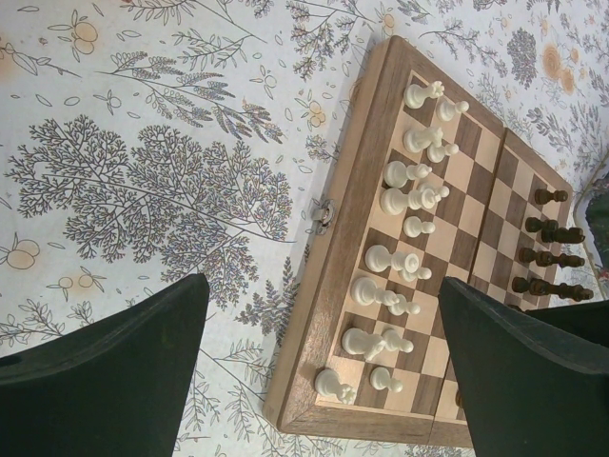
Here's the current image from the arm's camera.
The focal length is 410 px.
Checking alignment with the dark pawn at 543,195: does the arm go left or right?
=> right
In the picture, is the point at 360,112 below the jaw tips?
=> no
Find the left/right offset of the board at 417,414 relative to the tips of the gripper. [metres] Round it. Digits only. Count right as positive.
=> 0.07
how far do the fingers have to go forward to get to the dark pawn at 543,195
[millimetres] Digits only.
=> 209
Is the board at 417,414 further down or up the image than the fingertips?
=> down
